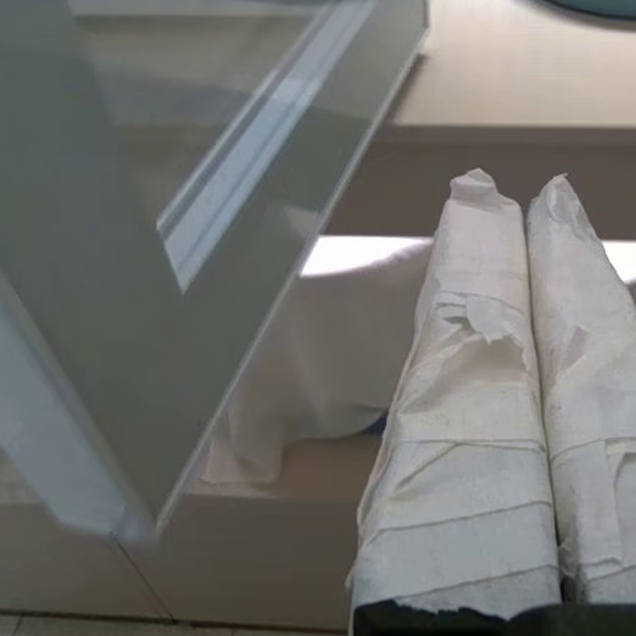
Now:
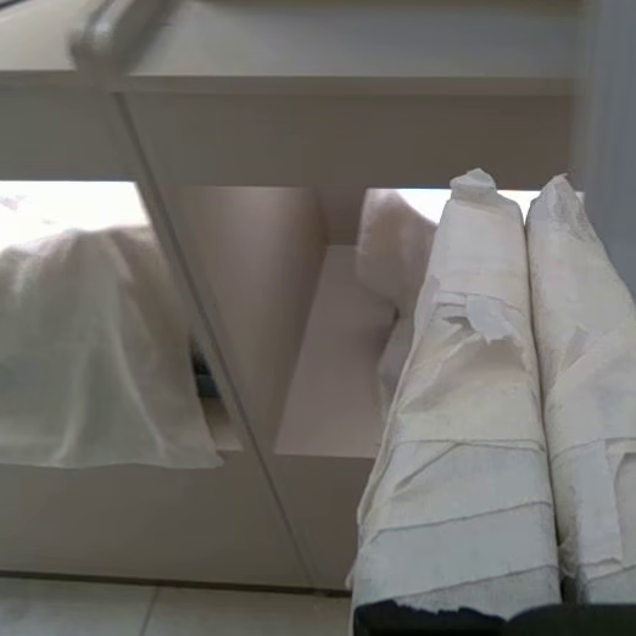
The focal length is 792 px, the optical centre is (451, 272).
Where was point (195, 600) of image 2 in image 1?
[57, 630]
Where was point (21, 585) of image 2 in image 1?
out of view
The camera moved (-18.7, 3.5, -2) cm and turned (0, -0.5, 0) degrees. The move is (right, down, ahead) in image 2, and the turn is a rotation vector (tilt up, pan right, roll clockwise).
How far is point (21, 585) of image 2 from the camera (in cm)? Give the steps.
In image 1: out of view, so can't triangulate
Depth: about 120.4 cm
